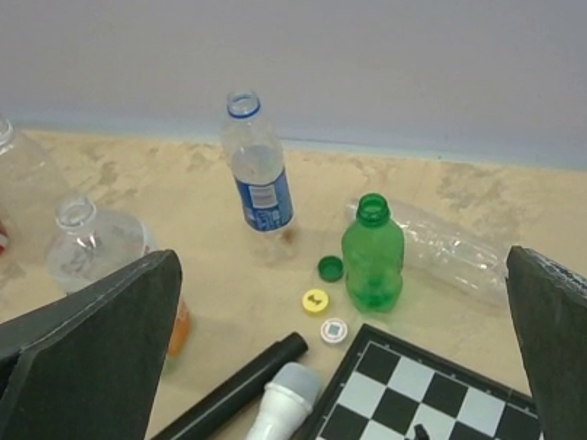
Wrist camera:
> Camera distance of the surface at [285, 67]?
I'd estimate 745 mm.
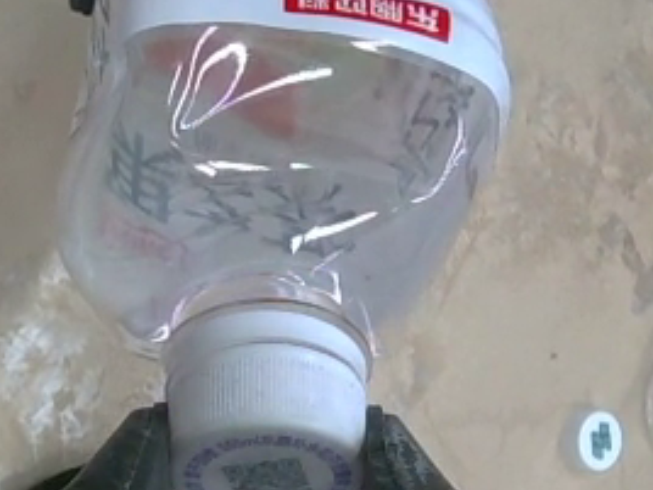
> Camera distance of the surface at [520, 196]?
I'd estimate 465 mm.
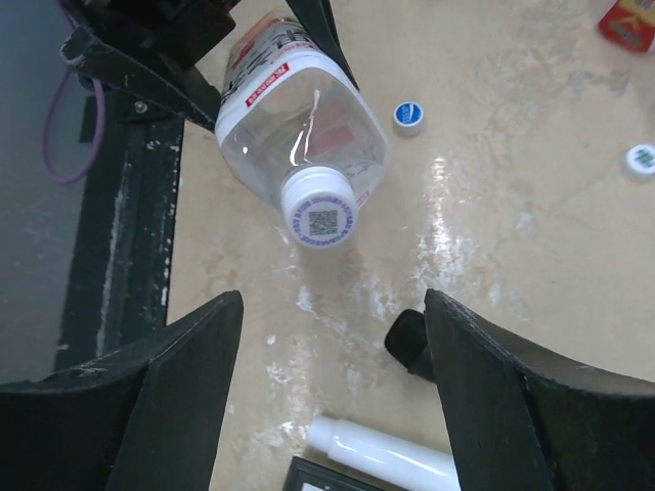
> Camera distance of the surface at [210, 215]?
I'd estimate 419 mm.
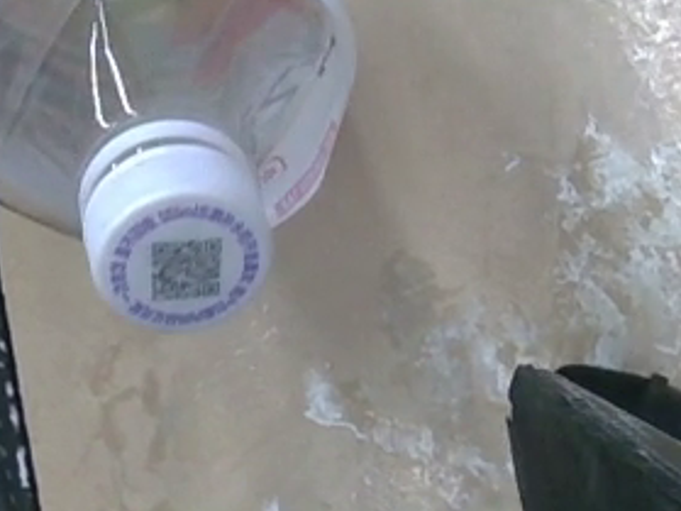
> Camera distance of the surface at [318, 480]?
I'd estimate 370 mm.
